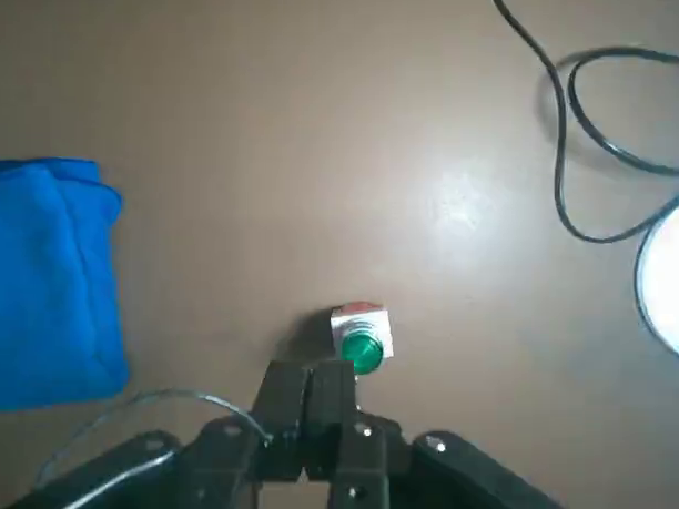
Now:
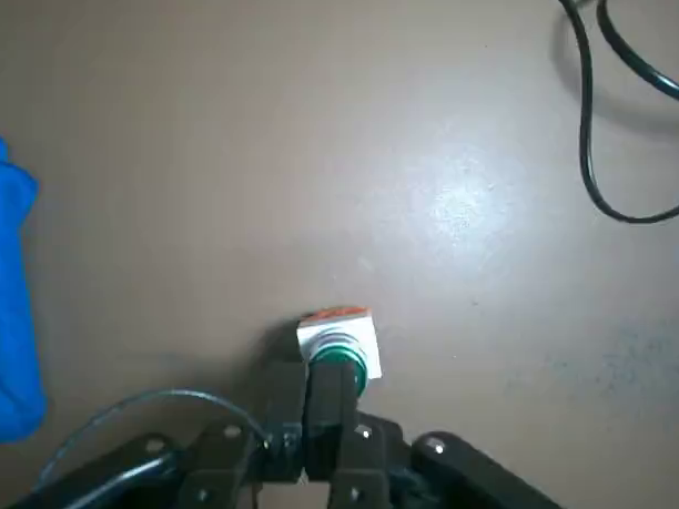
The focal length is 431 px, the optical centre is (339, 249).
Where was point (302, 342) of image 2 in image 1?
[334, 326]
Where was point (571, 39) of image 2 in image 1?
[550, 98]
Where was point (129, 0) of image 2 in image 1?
[202, 53]
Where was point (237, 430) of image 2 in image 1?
on the gripper
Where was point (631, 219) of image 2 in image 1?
[592, 239]
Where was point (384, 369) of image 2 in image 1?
[396, 351]
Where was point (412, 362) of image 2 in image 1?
[417, 345]
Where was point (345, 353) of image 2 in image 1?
[368, 335]
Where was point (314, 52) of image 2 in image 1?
[348, 100]
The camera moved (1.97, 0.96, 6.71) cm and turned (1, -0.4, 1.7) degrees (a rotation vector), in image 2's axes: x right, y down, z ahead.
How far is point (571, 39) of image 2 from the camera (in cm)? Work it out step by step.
Same point in image 1: (550, 98)
Lens distortion: small
Without the rotation = (550, 98) rotated by (-1, 0.4, -1.7) degrees = (548, 100)
Disparity in y = 100 - 39 = 61 px
Pixels from centre = 100 - 249 = -149 px
Depth = (focal length · move down - pixels from centre · move ahead) / disparity = (431 · 0.96 - (-149) · 6.71) / 61 = (413.76 - (-999.79)) / 61 = 1413.55 / 61 = 23.2 cm
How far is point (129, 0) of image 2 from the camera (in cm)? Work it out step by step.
Same point in image 1: (202, 53)
Lens distortion: small
Without the rotation = (202, 53) rotated by (-1, 0.4, -1.7) degrees = (201, 66)
Disparity in x = 201 - 129 = 72 px
Pixels from centre = 201 - 339 = -138 px
Depth = (focal length · move right - pixels from centre · move ahead) / disparity = (431 · 1.97 - (-138) · 6.71) / 72 = (849.07 - (-925.98)) / 72 = 1775.05 / 72 = 24.7 cm
